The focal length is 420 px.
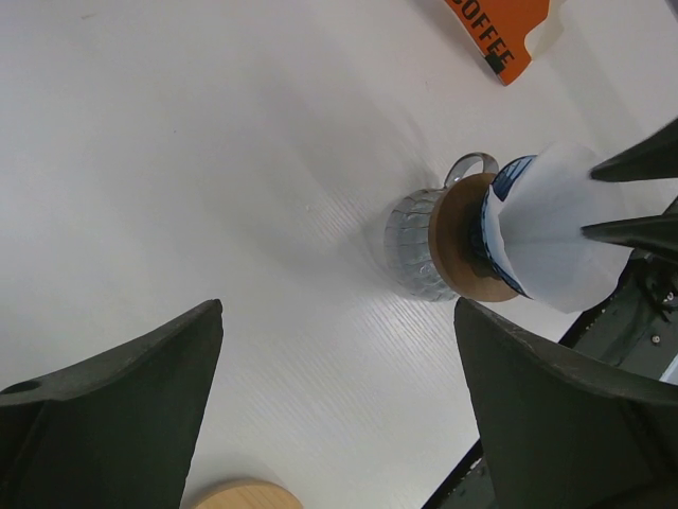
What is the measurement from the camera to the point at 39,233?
0.313m

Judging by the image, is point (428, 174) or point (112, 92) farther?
point (428, 174)

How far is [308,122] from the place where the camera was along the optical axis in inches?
15.35

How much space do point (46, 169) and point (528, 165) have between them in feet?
1.149

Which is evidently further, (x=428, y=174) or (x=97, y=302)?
(x=428, y=174)

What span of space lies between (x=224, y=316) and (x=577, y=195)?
0.937 feet

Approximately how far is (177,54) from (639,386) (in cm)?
39.9

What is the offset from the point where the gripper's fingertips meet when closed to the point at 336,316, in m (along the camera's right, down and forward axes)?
(-0.004, 0.036, 0.232)

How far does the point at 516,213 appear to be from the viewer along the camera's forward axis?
1.015 feet

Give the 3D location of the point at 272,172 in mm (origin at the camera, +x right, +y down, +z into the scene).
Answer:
(-63, -77, 375)

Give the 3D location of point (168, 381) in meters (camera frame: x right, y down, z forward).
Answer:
(-0.043, 0.031, 0.103)

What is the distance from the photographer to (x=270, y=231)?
1.212ft

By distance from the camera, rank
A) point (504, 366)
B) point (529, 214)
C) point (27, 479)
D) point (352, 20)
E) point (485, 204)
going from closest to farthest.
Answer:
point (27, 479) → point (504, 366) → point (485, 204) → point (529, 214) → point (352, 20)

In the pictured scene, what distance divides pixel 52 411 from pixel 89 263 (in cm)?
30.3

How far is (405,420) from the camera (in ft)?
1.294

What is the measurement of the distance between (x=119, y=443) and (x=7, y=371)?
0.982 feet

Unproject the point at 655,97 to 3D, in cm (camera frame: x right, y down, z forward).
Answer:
(42.1, -21.6, 55.2)

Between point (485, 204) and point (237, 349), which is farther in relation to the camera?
point (237, 349)

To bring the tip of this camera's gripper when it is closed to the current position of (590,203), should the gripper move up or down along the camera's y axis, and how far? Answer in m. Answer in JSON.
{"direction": "up", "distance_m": 0.055}

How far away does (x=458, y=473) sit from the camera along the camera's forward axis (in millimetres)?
408

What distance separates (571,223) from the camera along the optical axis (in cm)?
28.8

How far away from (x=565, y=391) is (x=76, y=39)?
41.5 cm

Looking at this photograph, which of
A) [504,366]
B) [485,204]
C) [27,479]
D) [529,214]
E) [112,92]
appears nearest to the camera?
[27,479]

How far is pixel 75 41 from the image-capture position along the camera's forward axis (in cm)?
33.2

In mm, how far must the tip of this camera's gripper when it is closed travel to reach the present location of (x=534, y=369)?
75

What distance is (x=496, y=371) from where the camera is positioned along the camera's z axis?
110 mm

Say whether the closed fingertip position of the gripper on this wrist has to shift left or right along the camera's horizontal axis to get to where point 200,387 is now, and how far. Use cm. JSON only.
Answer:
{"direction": "left", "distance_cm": 4.1}
